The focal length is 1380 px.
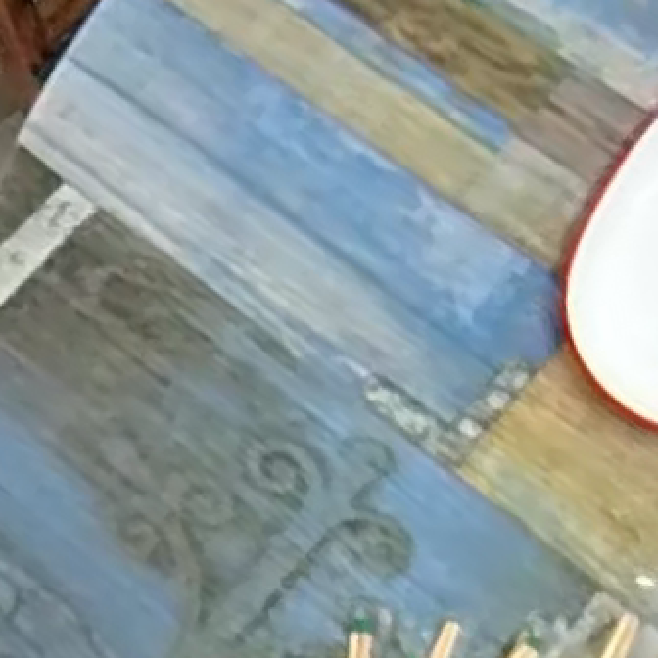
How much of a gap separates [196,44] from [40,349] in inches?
7.88

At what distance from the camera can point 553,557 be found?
26.33 inches

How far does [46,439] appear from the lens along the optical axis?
71.8 cm

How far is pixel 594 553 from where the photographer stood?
0.672 metres

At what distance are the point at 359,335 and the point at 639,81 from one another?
21.3 centimetres

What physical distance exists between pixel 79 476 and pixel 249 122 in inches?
8.71

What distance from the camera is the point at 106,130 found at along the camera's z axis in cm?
79.3

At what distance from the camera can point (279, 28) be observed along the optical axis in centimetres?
82.0

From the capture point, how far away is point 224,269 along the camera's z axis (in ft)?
2.492

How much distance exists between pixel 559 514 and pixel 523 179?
0.189m

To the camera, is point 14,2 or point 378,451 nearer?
point 378,451

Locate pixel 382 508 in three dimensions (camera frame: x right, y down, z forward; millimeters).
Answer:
(27, 90, 688)

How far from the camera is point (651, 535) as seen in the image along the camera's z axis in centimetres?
67.0

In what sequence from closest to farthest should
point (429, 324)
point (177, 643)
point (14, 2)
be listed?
point (177, 643) < point (429, 324) < point (14, 2)

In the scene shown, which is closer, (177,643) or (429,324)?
(177,643)

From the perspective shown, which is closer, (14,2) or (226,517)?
(226,517)

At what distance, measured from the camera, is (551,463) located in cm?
69.4

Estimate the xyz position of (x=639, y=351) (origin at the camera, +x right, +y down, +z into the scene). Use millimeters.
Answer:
(153, 11, 680)

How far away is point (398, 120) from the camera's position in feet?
2.561

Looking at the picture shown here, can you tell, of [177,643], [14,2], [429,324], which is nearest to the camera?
[177,643]

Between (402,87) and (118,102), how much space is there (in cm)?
15.9

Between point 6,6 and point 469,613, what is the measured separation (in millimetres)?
749

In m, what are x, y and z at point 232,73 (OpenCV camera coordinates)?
(-0.054, -0.141, 0.798)
